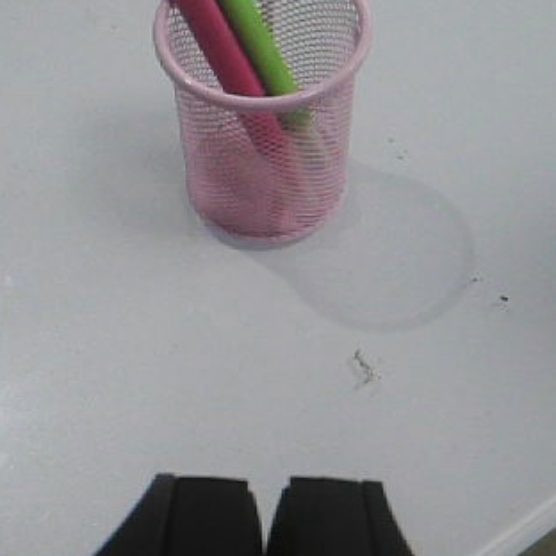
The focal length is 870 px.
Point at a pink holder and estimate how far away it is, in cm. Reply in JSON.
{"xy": [264, 159], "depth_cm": 36.5}
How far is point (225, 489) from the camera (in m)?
0.113
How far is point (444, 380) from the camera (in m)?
0.382
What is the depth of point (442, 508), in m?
0.355
